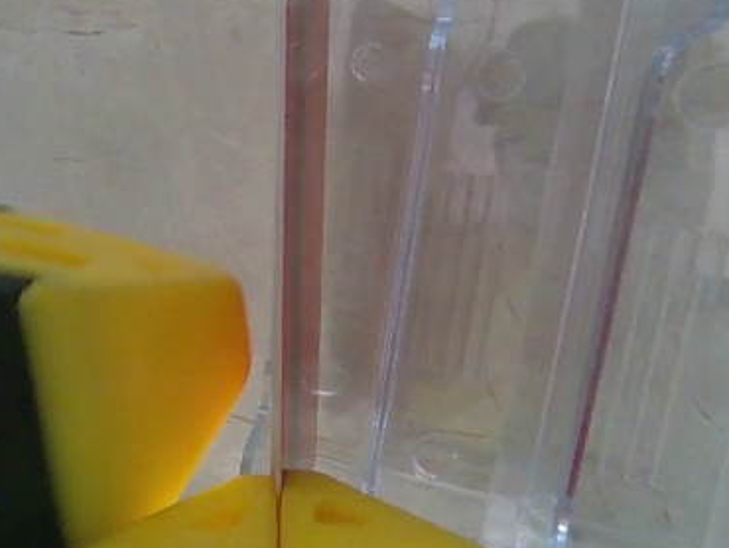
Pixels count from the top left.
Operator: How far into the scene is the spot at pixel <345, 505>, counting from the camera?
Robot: 8.3 cm
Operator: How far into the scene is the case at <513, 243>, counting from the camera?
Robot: 14.3 cm
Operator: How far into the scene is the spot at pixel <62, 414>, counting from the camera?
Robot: 7.0 cm
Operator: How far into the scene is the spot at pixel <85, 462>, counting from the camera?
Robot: 7.3 cm
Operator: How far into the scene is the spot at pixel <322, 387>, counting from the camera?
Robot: 15.6 cm
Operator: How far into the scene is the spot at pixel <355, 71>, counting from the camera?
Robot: 14.2 cm
